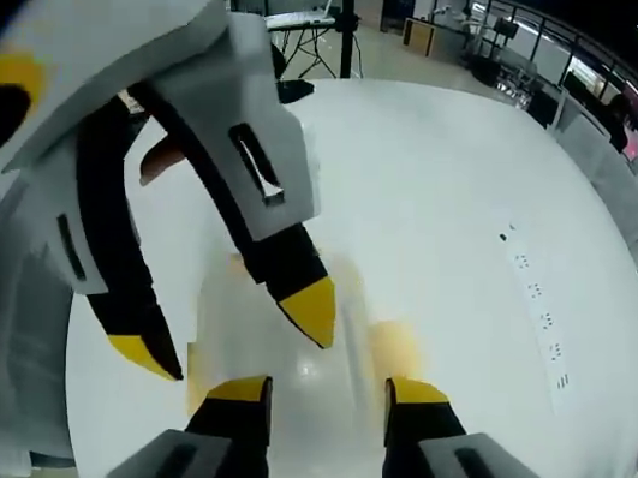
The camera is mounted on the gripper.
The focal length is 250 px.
Can you tell how far the spot located at (x=320, y=435) is from the camera? Round it.

16 centimetres

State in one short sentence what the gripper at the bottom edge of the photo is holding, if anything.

Its jaws are open and do not appear to be holding anything.

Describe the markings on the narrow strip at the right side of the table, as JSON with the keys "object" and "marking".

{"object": "narrow white strip", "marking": "a row of small dark marks spaced along its length"}

How far is the table located at (x=454, y=213) from where the picture was taken? Round it.

29 centimetres

Which of the spot at (x=194, y=291) and the spot at (x=442, y=226) is at the front, depth-wise?

the spot at (x=194, y=291)

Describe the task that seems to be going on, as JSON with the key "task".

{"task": "two grippers working around a pale rectangular object on a tabletop"}

Is the spot at (x=325, y=239) further back in the scene than the spot located at (x=395, y=347)? True or false?

true

